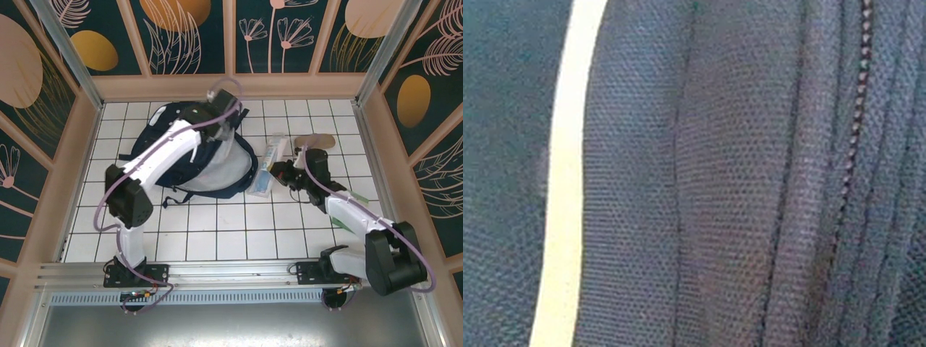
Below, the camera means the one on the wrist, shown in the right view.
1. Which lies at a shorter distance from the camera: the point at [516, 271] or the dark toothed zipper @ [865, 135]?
the dark toothed zipper @ [865, 135]
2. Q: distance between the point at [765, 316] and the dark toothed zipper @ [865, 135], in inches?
1.1 inches
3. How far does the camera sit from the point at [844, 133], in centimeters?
9.2 centimeters
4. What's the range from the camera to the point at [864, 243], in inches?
3.6 inches
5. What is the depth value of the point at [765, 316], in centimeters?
8.5 centimeters
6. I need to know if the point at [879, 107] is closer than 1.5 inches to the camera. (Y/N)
N
